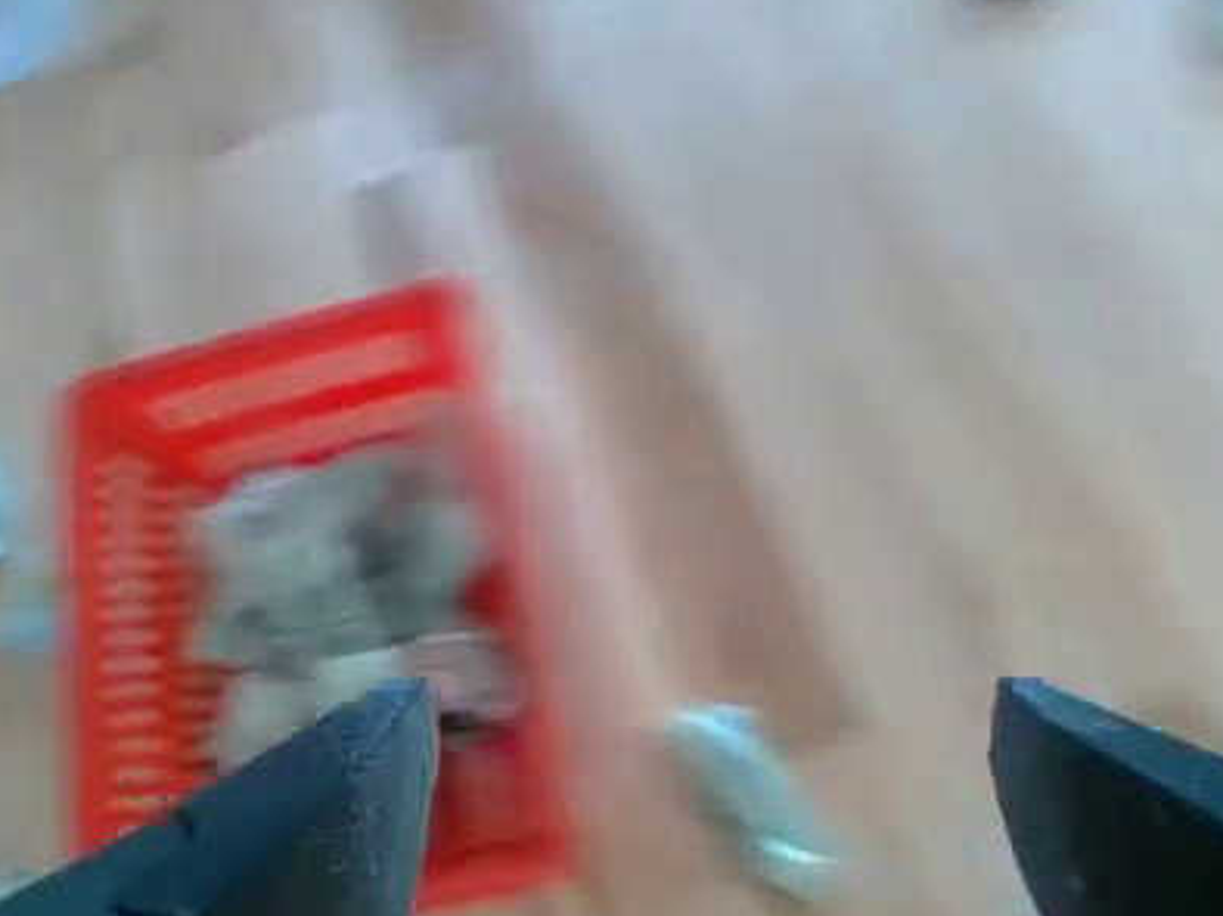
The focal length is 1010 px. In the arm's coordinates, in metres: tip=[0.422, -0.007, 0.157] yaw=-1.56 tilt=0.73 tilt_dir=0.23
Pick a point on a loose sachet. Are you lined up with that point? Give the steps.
Loose sachet: at (746, 796)
Spot straight below the gripper: (791, 830)
Error right in the image ≈ -0.011 m
Error up in the image ≈ 0.008 m
Image right, in the arm's axes = (cos(yaw), sin(yaw)) = (cos(-1.56), sin(-1.56)) = (0.011, -1.000)
Image up, in the arm's axes = (-sin(yaw), cos(yaw)) = (1.000, 0.011)
Move = error right * image right + error up * image up = -0.011 * (0.011, -1.000) + 0.008 * (1.000, 0.011) = (0.008, 0.011) m
Target = tip + move = (0.422, -0.007) + (0.008, 0.011) = (0.430, 0.004) m
Distance to move = sqrt(0.008^2 + 0.011^2) = 0.014 m
Lined up (within 0.02 m)? 0.014 < 0.02, so yes
